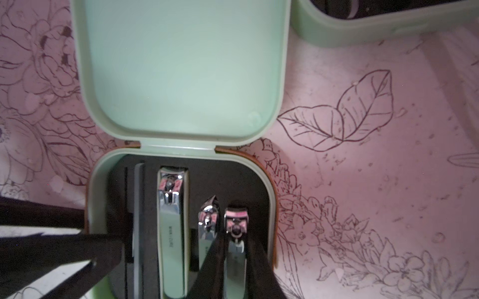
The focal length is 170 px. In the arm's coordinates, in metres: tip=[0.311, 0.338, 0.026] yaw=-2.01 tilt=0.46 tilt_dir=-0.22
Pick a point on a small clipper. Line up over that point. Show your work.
Small clipper: at (235, 220)
Spot straight below the gripper: (236, 241)
Offset right in the image ≈ -0.001 m
Offset up in the image ≈ 0.013 m
Image right, in the arm's axes = (cos(yaw), sin(yaw)) = (cos(-2.01), sin(-2.01)) = (-0.425, -0.905)
Image up, in the arm's axes = (-sin(yaw), cos(yaw)) = (0.905, -0.425)
Move = offset right × image right + offset up × image up = -0.001 × (-0.425, -0.905) + 0.013 × (0.905, -0.425) = (0.012, -0.005) m
Goal = tip + move = (0.311, 0.338) + (0.012, -0.005) = (0.323, 0.333) m
Distance to move = √(0.012² + (-0.005)²) = 0.013 m
Lined up before moving (within 0.02 m)? 0.013 < 0.02, so yes
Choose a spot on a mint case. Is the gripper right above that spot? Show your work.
Mint case: at (181, 77)
Spot straight below the gripper: (236, 241)
Offset right in the image ≈ -0.028 m
Offset up in the image ≈ 0.084 m
Image right, in the arm's axes = (cos(yaw), sin(yaw)) = (cos(-2.01), sin(-2.01)) = (-0.425, -0.905)
Image up, in the arm's axes = (-sin(yaw), cos(yaw)) = (0.905, -0.425)
Move = offset right × image right + offset up × image up = -0.028 × (-0.425, -0.905) + 0.084 × (0.905, -0.425) = (0.088, -0.010) m
Goal = tip + move = (0.311, 0.338) + (0.088, -0.010) = (0.399, 0.328) m
Distance to move = √(0.088² + (-0.010)²) = 0.089 m
Lined up (within 0.02 m)? 0.089 ≥ 0.02, so no
